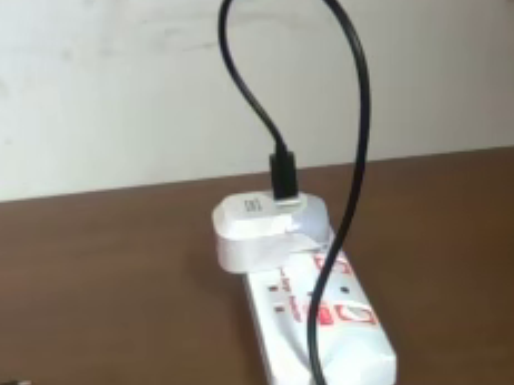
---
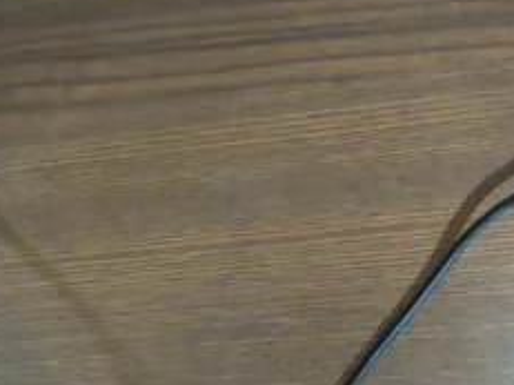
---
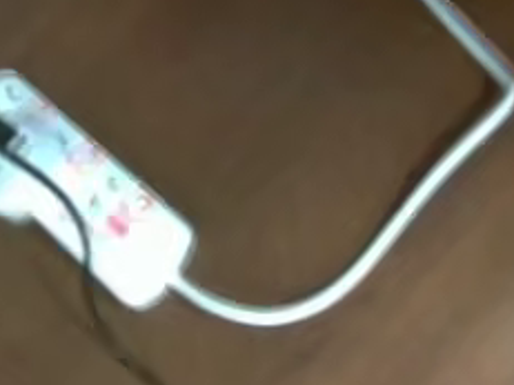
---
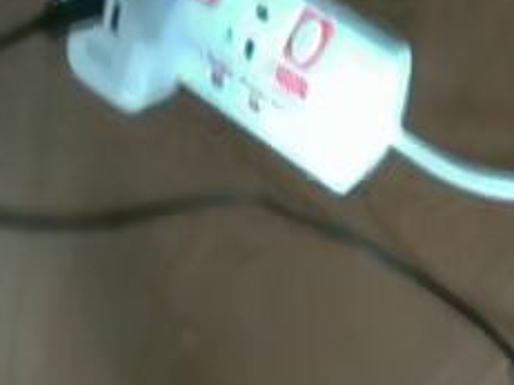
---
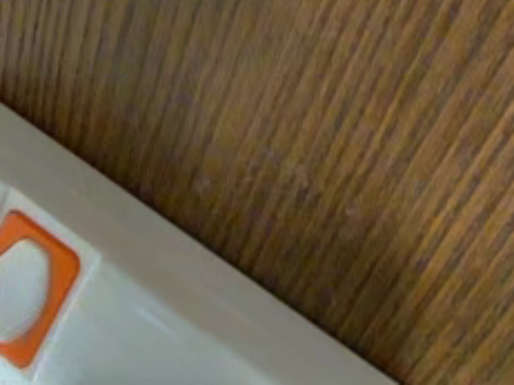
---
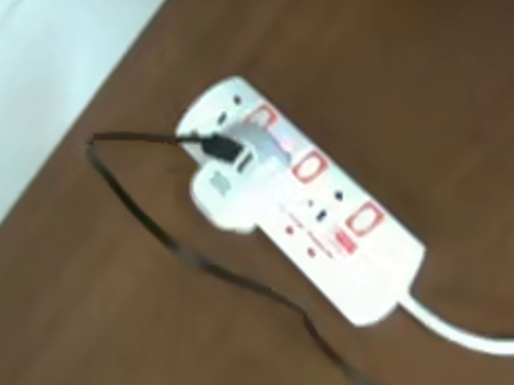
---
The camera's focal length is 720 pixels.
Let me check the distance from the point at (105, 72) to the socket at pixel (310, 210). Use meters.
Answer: 0.241 m.
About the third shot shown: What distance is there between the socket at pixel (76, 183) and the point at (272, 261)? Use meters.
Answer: 0.144 m.
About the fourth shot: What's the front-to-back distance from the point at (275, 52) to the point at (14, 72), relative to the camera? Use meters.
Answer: 0.148 m.
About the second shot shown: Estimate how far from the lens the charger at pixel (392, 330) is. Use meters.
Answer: 0.308 m.
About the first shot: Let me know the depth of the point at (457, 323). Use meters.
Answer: 0.416 m.
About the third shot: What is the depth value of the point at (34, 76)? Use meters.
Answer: 0.566 m.
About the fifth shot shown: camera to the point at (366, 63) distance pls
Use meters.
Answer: 0.100 m.
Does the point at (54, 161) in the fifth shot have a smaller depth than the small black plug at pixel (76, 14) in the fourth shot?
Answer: Yes.
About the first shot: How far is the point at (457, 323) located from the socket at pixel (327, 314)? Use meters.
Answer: 0.086 m.
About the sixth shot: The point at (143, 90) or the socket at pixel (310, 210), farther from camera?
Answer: The point at (143, 90).
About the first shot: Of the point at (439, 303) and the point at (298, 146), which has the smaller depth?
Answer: The point at (439, 303).
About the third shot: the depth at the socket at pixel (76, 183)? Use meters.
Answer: 0.500 m.
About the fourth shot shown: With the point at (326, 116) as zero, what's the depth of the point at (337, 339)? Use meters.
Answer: 0.075 m.
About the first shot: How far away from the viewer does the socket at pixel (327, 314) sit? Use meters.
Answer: 0.384 m.
